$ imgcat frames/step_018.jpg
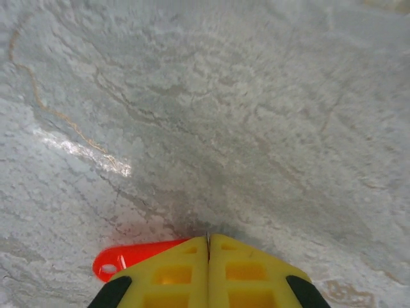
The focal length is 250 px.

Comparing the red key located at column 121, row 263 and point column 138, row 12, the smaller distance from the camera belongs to point column 138, row 12.
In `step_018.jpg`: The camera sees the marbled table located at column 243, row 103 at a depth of 3.6 inches.
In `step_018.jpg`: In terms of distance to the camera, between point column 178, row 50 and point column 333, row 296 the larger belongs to point column 333, row 296.
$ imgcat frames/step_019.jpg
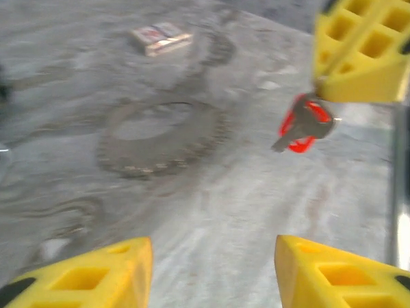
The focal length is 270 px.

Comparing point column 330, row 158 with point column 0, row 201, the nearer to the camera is point column 0, row 201.
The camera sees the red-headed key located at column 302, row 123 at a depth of 5.9 inches.
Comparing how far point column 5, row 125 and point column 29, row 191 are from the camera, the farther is point column 5, row 125.
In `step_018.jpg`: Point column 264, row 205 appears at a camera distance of 4.0 inches.
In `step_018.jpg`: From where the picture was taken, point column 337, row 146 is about 3.8 inches away.
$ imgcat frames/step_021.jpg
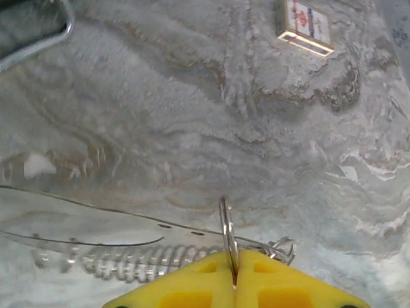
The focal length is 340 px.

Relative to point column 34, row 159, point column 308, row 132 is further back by 5.9 inches.
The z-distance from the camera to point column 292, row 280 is 2.9 inches.
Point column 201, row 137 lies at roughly 13.4 inches from the camera.
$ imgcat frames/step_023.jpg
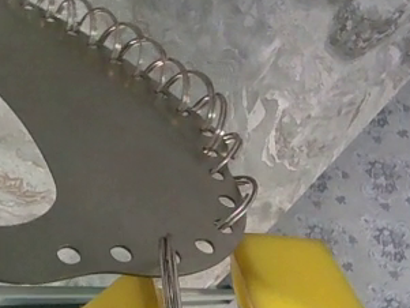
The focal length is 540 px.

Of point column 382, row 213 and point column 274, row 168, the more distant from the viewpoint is point column 382, row 213.
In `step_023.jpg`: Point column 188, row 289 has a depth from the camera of 24.3 inches.
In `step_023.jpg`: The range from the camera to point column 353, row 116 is 23.0 inches.
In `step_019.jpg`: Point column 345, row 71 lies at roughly 4.9 inches from the camera.
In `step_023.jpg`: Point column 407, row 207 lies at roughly 26.2 inches from the camera.
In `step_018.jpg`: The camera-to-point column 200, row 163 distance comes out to 3.8 inches.
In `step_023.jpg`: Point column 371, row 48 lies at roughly 19.6 inches from the camera.
